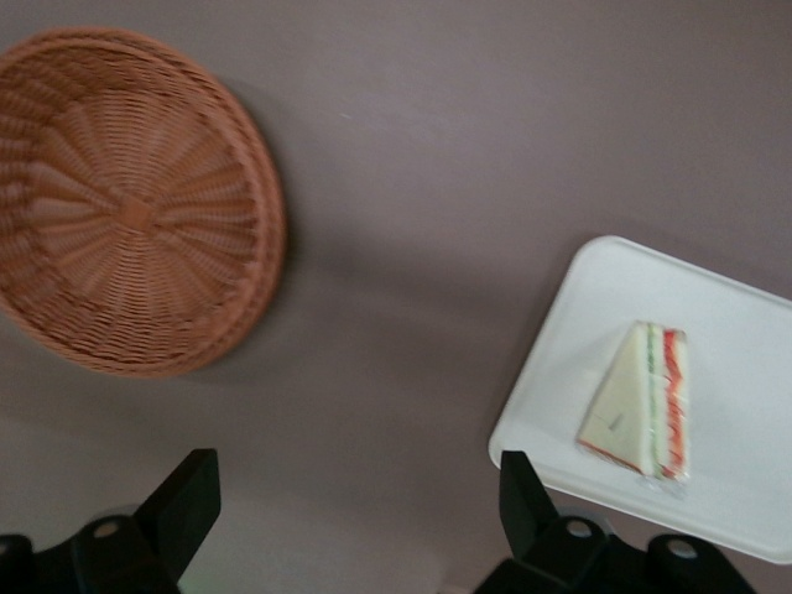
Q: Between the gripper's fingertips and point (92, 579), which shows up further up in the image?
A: The gripper's fingertips
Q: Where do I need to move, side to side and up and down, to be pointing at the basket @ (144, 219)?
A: 22.4 centimeters left, 8.2 centimeters up
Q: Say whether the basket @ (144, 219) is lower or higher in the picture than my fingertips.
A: Higher
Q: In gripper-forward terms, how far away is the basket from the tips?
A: Around 30.0 centimeters
